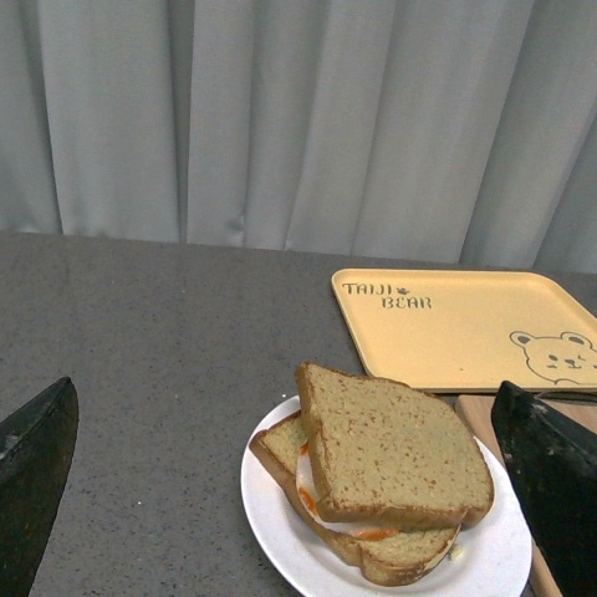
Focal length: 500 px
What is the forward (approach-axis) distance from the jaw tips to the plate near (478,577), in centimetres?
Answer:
10.7 centimetres
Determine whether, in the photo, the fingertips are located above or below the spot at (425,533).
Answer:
above
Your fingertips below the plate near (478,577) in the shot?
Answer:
no
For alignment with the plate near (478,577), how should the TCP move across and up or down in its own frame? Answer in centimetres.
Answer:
right 14.6 centimetres and down 24.3 centimetres
